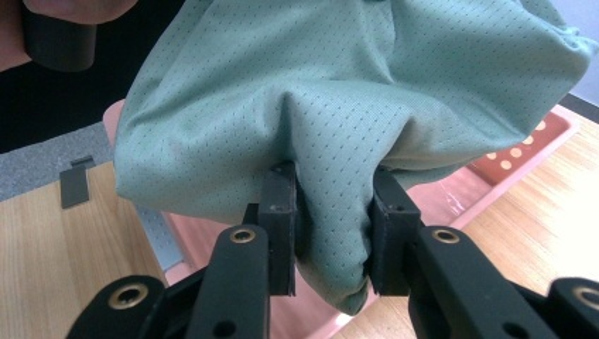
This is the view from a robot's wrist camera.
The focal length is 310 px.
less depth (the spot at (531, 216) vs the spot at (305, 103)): The spot at (305, 103)
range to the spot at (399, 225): 72 millimeters
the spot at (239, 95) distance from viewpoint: 92 millimeters
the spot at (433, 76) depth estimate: 94 millimeters
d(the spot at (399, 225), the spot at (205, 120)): 61 millimeters
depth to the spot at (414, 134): 86 millimeters
